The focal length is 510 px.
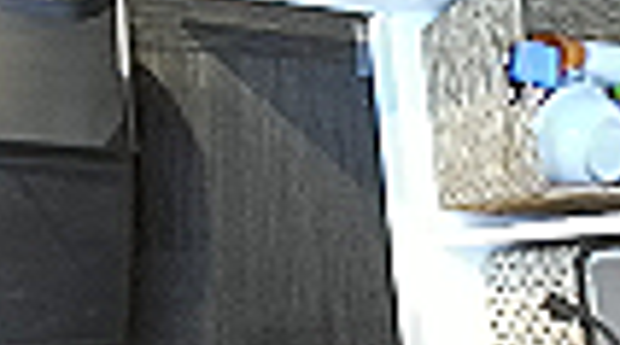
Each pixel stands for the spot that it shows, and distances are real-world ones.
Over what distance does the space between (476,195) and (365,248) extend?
240 mm

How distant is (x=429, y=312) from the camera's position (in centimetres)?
80.6

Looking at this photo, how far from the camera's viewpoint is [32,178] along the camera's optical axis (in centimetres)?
49.4

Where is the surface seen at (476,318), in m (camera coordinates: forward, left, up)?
(0.831, -0.261, -0.229)

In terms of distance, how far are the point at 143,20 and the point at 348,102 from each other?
14.86 inches

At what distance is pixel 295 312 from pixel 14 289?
44.4cm

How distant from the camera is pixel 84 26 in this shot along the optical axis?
0.504m

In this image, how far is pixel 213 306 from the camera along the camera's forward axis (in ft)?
2.543

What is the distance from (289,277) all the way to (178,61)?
394mm

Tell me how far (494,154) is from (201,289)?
1.505 feet

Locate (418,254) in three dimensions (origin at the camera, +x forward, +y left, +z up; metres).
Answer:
(0.823, -0.169, -0.128)

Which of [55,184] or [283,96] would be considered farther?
[283,96]

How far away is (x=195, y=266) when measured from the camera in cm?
77.5

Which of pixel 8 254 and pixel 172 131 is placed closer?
pixel 8 254

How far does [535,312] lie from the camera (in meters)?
0.741

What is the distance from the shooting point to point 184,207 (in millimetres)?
782

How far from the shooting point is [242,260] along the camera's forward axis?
2.634 ft

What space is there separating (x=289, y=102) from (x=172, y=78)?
20.1cm

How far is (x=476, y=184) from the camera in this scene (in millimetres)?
707

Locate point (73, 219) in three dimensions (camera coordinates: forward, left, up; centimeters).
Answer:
(51.2, 24.2, -4.8)
